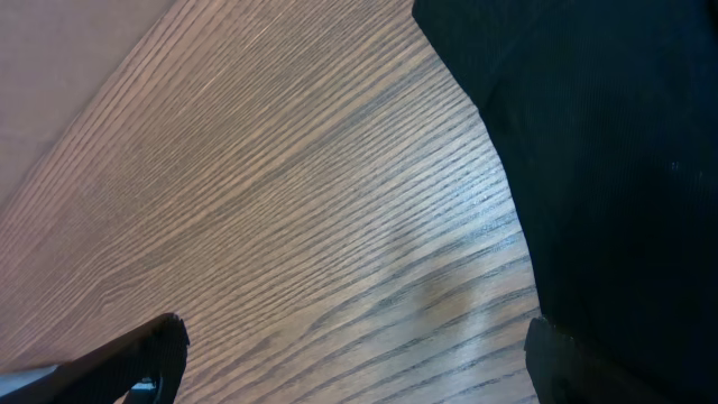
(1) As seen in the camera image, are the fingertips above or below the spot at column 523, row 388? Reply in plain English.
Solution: The fingertips appear above the spot at column 523, row 388 in the camera image.
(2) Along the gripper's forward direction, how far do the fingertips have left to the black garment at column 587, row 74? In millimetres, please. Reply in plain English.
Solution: The forward offset of the black garment at column 587, row 74 from the gripper's fingertips along the gripper's pointing direction is 79 mm.
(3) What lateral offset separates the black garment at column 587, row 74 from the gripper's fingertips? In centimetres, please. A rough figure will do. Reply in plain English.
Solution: The lateral offset of the black garment at column 587, row 74 from the gripper fingertips is 9 cm to the right.
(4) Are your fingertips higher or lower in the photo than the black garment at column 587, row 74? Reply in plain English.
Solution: In the photo, the fingertips appear lower than the black garment at column 587, row 74.
